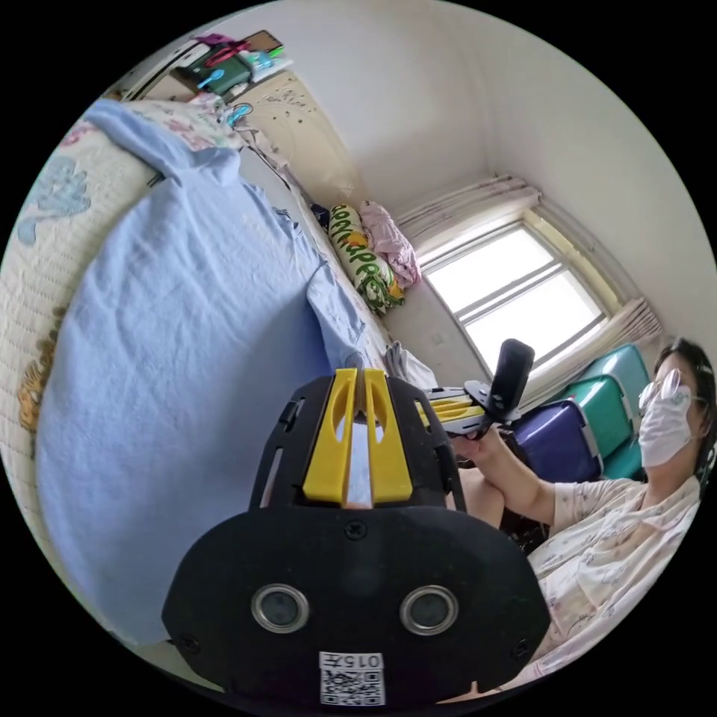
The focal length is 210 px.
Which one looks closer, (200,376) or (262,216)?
(200,376)

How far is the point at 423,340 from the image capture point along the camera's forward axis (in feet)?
5.699

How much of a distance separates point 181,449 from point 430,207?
2728 mm

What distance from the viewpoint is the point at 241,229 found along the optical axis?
0.275 meters

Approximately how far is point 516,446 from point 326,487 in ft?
3.271

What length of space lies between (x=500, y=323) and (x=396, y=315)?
100.9 centimetres

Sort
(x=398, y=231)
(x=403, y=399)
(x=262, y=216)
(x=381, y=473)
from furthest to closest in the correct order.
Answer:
1. (x=398, y=231)
2. (x=262, y=216)
3. (x=403, y=399)
4. (x=381, y=473)

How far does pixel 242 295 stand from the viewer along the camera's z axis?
0.711 feet

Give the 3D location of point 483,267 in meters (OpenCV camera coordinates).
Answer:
(1.299, -1.052, 1.903)

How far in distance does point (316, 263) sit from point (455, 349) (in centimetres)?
136.8

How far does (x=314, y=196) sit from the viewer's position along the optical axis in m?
1.699

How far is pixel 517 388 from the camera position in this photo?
0.210 meters

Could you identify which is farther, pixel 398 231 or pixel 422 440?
pixel 398 231

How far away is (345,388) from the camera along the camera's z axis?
108 mm

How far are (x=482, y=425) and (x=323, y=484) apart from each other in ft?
0.641

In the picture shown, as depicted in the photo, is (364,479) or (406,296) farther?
(406,296)

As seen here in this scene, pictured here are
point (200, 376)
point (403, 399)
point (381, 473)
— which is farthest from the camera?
point (200, 376)

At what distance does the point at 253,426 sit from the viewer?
0.155 metres

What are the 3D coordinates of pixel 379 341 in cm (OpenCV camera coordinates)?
(8.8, -13.0, 114.2)

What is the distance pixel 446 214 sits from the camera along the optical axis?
1.814m

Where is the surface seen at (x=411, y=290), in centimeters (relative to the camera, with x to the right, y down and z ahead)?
(44.6, -69.7, 184.6)

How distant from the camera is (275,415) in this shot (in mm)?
184

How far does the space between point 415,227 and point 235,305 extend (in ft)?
7.769
